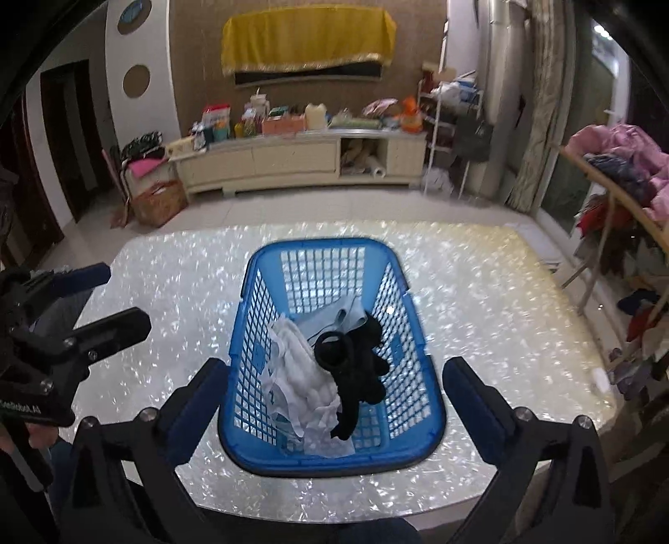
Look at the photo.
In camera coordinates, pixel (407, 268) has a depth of 50.5 centimetres.
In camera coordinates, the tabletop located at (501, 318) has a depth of 41.5 centimetres.
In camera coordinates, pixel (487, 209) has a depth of 160.7 centimetres.
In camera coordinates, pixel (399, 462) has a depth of 15.2 centimetres.
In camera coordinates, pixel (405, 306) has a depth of 27.1 centimetres.
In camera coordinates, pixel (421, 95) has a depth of 140.5 centimetres.
